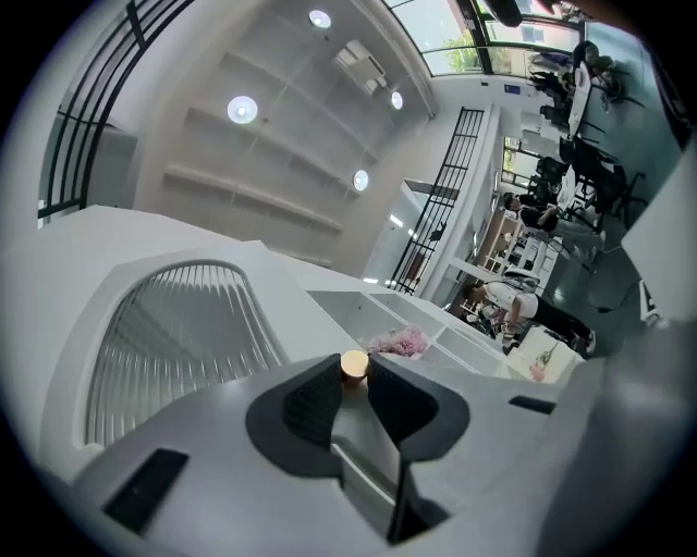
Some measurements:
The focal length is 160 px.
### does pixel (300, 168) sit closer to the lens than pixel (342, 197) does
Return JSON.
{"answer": true}

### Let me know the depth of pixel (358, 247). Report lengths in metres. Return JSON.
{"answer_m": 5.95}

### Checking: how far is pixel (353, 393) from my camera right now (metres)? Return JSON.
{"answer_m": 0.10}

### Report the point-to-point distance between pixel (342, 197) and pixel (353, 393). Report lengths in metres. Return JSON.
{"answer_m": 5.85}

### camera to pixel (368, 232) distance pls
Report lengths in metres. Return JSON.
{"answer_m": 5.73}

